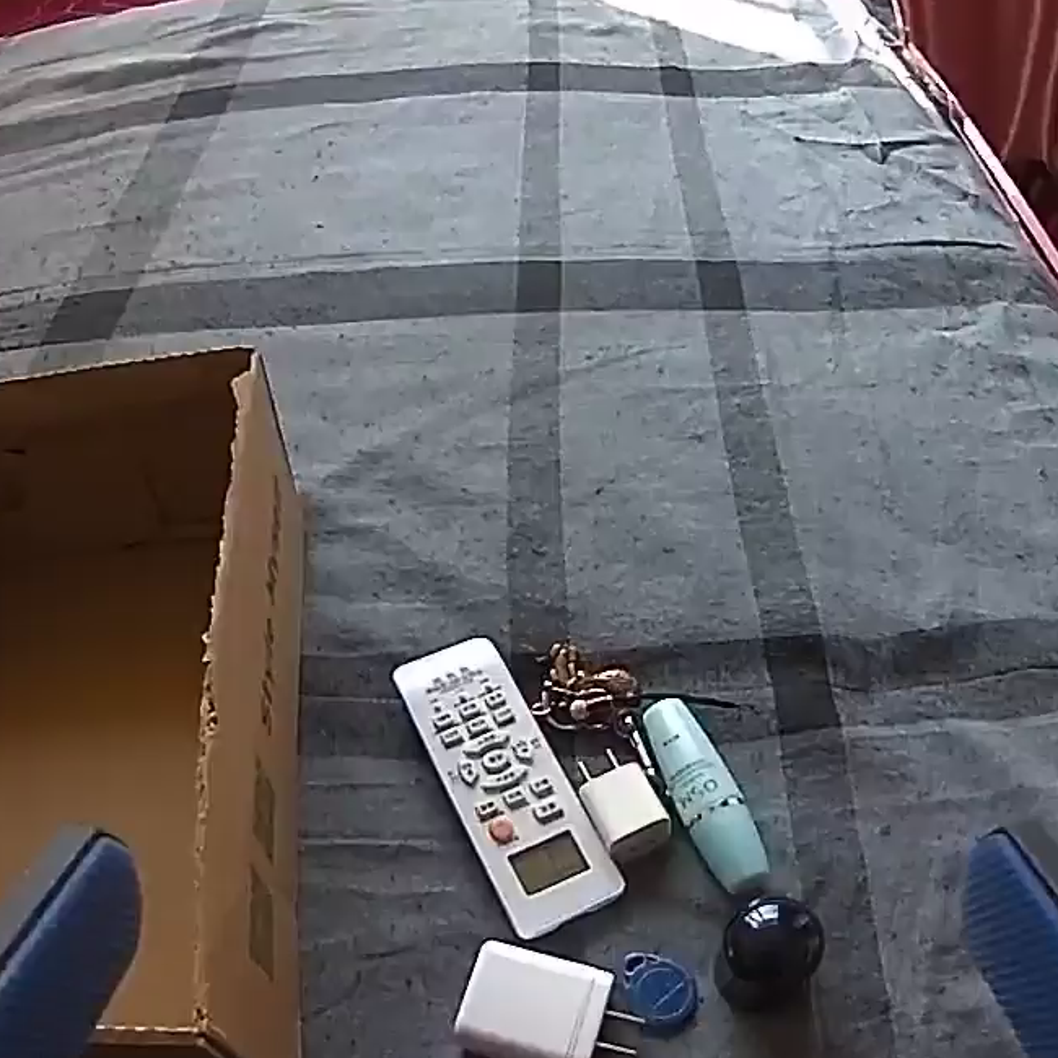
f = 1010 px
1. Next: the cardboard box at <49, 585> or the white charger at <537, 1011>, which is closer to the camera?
The white charger
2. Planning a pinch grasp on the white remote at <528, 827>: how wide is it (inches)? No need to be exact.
2 inches
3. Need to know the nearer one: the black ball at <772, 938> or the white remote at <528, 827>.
The black ball
